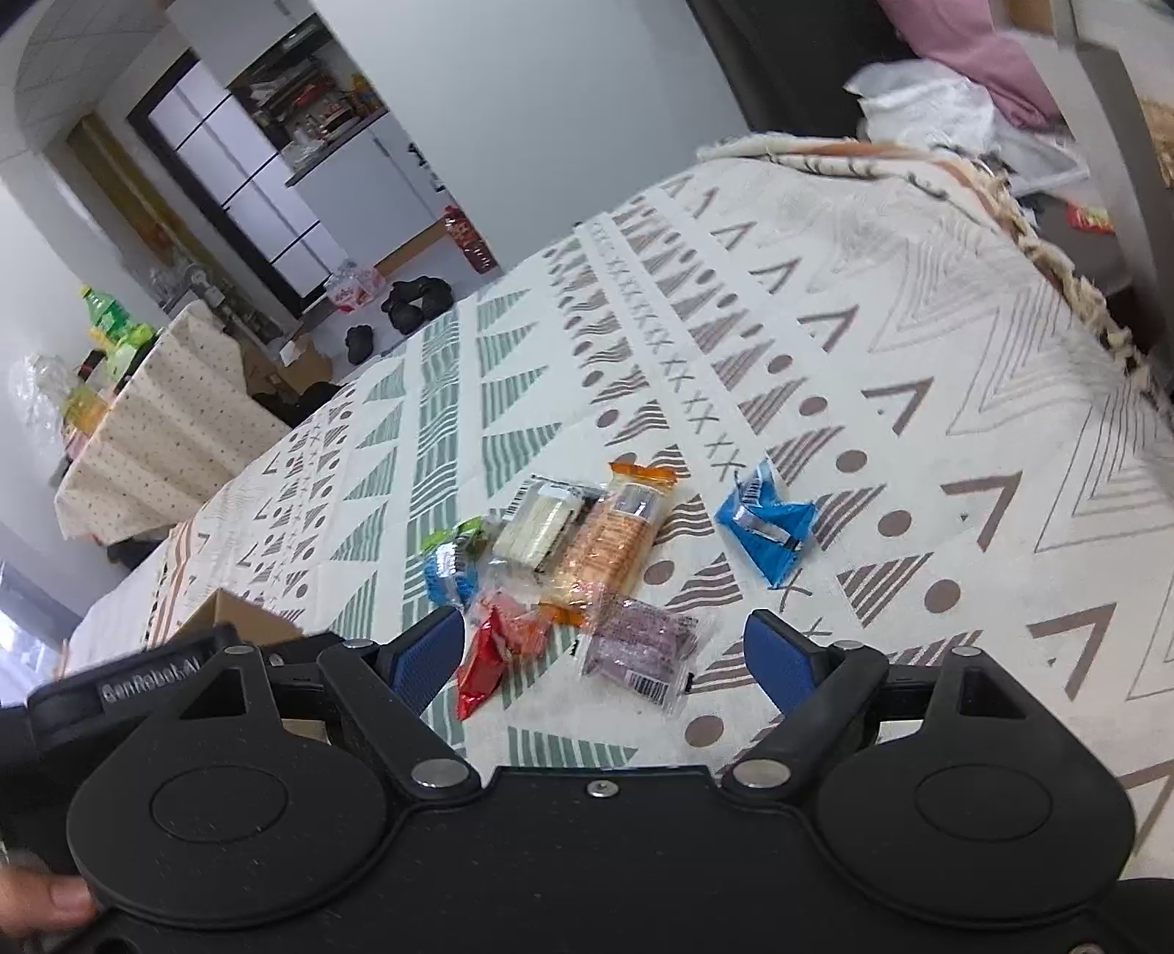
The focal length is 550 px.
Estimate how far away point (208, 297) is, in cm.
233.1
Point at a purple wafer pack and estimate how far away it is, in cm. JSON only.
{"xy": [643, 646], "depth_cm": 23.4}
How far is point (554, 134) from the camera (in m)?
1.254
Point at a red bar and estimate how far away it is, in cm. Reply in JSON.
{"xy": [489, 661], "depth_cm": 27.4}
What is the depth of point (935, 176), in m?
0.293
